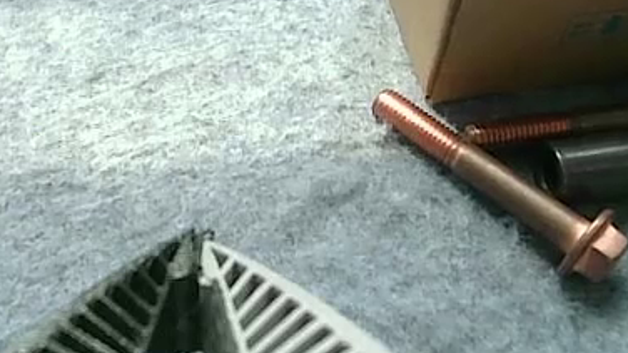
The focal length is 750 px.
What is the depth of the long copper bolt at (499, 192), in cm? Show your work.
Real span ≈ 6.3 cm
Opposite edges: (402, 138), (618, 259)
Apparent span = √((618 - 402)² + (259 - 138)²) = 248 px
Distance from the camera = focal length × real span / apparent span = 750 × 6.3 / 248 = 19.1 cm
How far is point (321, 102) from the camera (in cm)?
22.3
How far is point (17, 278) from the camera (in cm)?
19.7
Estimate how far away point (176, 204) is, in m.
0.207
